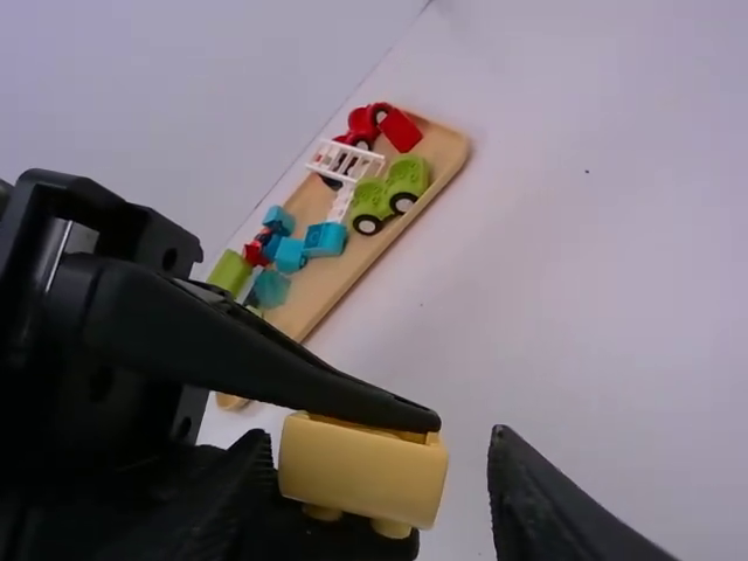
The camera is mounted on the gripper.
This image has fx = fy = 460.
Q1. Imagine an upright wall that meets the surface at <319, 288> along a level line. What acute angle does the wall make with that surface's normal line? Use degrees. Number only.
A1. 1

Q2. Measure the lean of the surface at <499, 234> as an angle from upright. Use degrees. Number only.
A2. 90

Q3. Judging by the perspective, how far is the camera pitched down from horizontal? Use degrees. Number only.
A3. 34

